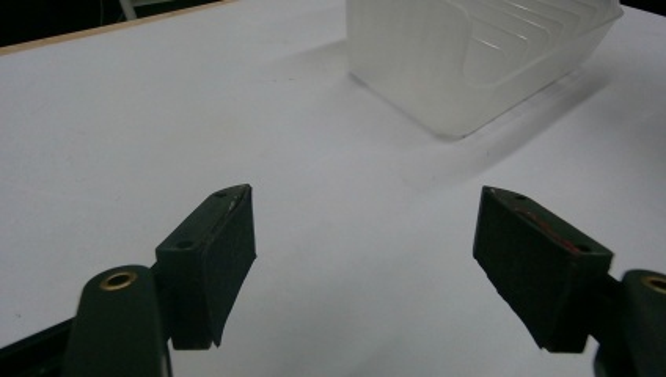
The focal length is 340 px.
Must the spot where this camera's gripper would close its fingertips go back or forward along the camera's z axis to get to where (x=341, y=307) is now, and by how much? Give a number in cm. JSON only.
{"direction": "forward", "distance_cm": 5.5}

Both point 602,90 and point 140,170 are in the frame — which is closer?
point 140,170

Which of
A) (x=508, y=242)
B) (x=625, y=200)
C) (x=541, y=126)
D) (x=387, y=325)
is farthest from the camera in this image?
(x=541, y=126)

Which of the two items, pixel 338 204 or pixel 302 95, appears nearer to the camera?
pixel 338 204

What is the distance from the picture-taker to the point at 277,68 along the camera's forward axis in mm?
312

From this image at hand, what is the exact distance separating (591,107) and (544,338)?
0.30m

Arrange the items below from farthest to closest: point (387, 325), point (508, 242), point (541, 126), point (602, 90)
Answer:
point (602, 90) → point (541, 126) → point (387, 325) → point (508, 242)

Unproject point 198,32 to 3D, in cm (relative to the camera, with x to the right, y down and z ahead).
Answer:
(-13.9, -16.2, 35.1)

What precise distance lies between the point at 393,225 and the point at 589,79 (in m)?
0.27

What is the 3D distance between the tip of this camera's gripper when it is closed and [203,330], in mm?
62

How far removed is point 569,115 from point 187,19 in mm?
387

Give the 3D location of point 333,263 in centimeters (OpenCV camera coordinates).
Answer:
(0.0, 4.0, 18.4)

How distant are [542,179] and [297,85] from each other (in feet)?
0.66

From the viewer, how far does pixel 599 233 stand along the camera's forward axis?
204mm

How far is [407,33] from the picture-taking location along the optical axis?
0.735ft

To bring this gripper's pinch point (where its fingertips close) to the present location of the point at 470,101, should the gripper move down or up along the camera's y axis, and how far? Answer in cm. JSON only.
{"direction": "up", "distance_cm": 6.4}

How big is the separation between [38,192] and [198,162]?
3.76 inches

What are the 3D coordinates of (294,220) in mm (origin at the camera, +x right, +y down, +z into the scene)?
(-23, 19, 201)

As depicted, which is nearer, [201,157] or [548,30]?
[201,157]

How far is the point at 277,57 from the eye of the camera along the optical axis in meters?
0.32

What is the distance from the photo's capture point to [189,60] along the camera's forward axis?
0.32 m

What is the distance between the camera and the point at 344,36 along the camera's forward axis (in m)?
0.36

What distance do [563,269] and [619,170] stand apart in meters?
0.23

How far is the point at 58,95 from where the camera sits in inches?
10.82

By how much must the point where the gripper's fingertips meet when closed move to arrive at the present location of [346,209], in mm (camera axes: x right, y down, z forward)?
(-2, 5, 95)

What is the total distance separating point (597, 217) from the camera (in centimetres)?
21.2

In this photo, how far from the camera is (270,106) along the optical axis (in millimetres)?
274
